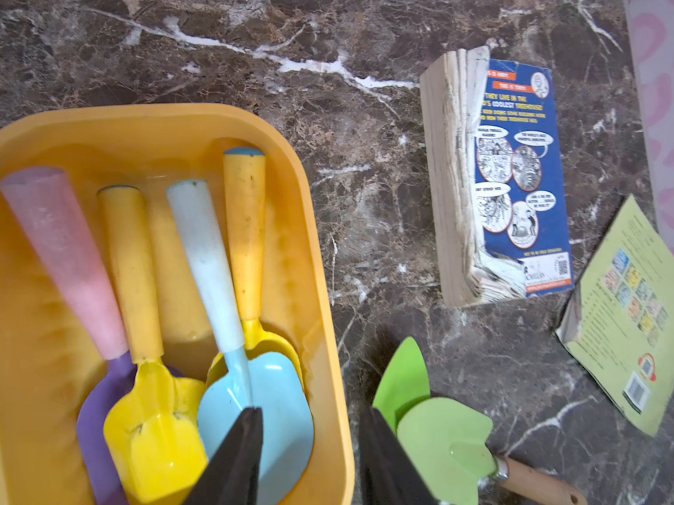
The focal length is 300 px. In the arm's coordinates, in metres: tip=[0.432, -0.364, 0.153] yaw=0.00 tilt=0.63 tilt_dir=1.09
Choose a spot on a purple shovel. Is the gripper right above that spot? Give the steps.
Purple shovel: pixel (62, 247)
Spot straight below the gripper: (258, 346)
Error right in the picture ~ -0.101 m
Error up in the picture ~ 0.059 m
Picture right, in the arm's axes = (cos(yaw), sin(yaw)) = (cos(0.00), sin(0.00)) = (1.000, 0.000)
Picture up, in the arm's axes = (-sin(yaw), cos(yaw)) = (0.000, 1.000)
Move = error right * picture right + error up * picture up = -0.101 * (1.000, 0.000) + 0.059 * (0.000, 1.000) = (-0.101, 0.059) m
Goal = tip + move = (0.432, -0.364) + (-0.101, 0.059) = (0.331, -0.305) m
Length of the move = sqrt((-0.101)**2 + 0.059**2) = 0.117 m
Lined up (within 0.02 m)? 0.117 >= 0.02, so no
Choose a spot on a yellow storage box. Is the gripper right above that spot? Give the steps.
Yellow storage box: pixel (132, 115)
Spot straight below the gripper: (258, 346)
Error right in the picture ~ -0.070 m
Error up in the picture ~ 0.121 m
Picture right, in the arm's axes = (cos(yaw), sin(yaw)) = (cos(0.00), sin(0.00)) = (1.000, 0.000)
Picture up, in the arm's axes = (-sin(yaw), cos(yaw)) = (0.000, 1.000)
Move = error right * picture right + error up * picture up = -0.070 * (1.000, 0.000) + 0.121 * (0.000, 1.000) = (-0.070, 0.121) m
Goal = tip + move = (0.432, -0.364) + (-0.070, 0.121) = (0.362, -0.243) m
Length of the move = sqrt((-0.070)**2 + 0.121**2) = 0.140 m
Lined up (within 0.02 m)? 0.140 >= 0.02, so no
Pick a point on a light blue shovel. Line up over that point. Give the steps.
Light blue shovel: pixel (211, 265)
Spot straight below the gripper: (258, 346)
Error right in the picture ~ -0.031 m
Error up in the picture ~ 0.051 m
Picture right, in the arm's axes = (cos(yaw), sin(yaw)) = (cos(0.00), sin(0.00)) = (1.000, 0.000)
Picture up, in the arm's axes = (-sin(yaw), cos(yaw)) = (0.000, 1.000)
Move = error right * picture right + error up * picture up = -0.031 * (1.000, 0.000) + 0.051 * (0.000, 1.000) = (-0.031, 0.051) m
Goal = tip + move = (0.432, -0.364) + (-0.031, 0.051) = (0.401, -0.313) m
Length of the move = sqrt((-0.031)**2 + 0.051**2) = 0.060 m
Lined up before moving (within 0.02 m)? 0.060 >= 0.02, so no
